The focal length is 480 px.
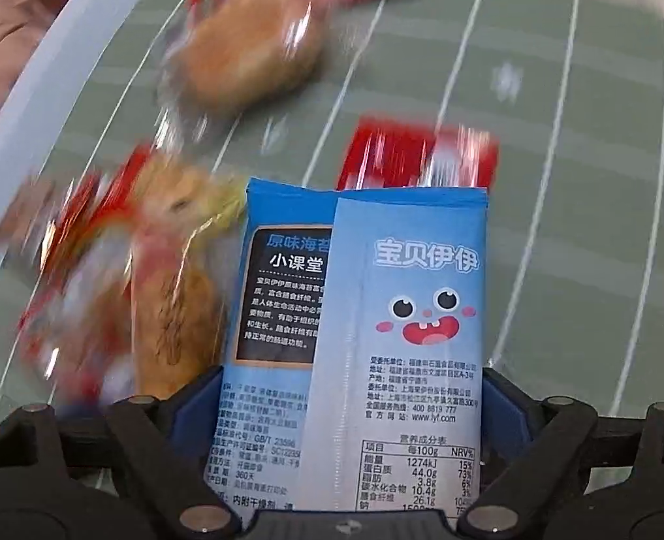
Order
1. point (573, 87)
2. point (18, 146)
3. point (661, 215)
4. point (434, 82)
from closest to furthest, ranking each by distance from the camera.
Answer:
point (661, 215) → point (573, 87) → point (434, 82) → point (18, 146)

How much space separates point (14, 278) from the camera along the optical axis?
0.25m

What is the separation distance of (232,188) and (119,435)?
0.15 meters

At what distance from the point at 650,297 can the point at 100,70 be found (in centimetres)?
33.5

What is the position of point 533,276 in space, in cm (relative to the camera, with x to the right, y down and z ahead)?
(7.3, 0.3, 16.7)

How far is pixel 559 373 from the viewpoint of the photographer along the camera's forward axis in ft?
0.51

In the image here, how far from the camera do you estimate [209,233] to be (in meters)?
0.20

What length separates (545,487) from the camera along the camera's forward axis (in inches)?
2.41

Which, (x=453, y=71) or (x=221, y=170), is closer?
(x=453, y=71)

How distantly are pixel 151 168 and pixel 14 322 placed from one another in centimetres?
13.2

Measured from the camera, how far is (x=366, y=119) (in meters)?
0.21

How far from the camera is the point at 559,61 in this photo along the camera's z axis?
186 mm

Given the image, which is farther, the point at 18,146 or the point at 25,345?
the point at 18,146

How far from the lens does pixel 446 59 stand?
20.3 cm

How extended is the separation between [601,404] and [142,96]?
0.907 ft

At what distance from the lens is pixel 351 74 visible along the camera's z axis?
0.21 m

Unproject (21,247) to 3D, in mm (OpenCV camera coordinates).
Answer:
(-176, -12, 235)

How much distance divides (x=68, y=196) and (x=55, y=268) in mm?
61

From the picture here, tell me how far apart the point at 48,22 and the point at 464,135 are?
664 mm

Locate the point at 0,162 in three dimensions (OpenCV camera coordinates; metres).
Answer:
(-0.248, -0.078, 0.295)

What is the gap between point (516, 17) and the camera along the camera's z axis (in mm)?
198

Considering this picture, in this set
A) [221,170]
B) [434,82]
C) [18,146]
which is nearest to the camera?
[434,82]

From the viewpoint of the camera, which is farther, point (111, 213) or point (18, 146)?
point (18, 146)
